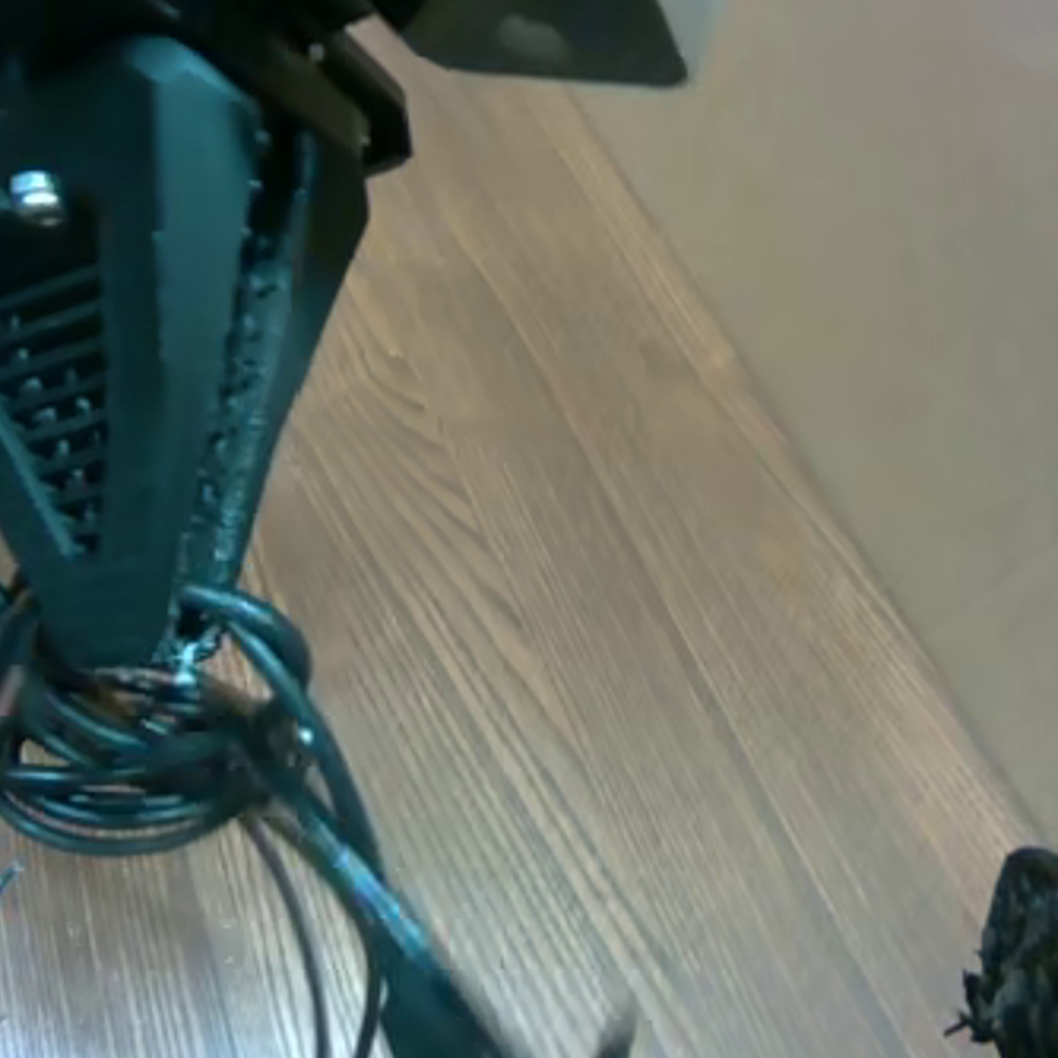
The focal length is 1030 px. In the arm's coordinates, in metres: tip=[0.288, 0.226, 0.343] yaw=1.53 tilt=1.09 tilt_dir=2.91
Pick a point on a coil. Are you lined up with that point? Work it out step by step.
Coil: pixel (121, 755)
Where the gripper would land if it went straight down: below the image
Gap right in the image ≈ -0.036 m
Gap up in the image ≈ 0.031 m
Image right, in the arm's axes = (cos(yaw), sin(yaw)) = (cos(1.53), sin(1.53)) = (0.041, 0.999)
Image up, in the arm's axes = (-sin(yaw), cos(yaw)) = (-0.999, 0.041)
Move = gap right × image right + gap up × image up = -0.036 × (0.041, 0.999) + 0.031 × (-0.999, 0.041) = (-0.032, -0.035) m
Target = tip + move = (0.288, 0.226) + (-0.032, -0.035) = (0.256, 0.191) m
Length of the move = √((-0.032)² + (-0.035)²) = 0.047 m
Lined up (within 0.02 m)? 0.047 ≥ 0.02, so no
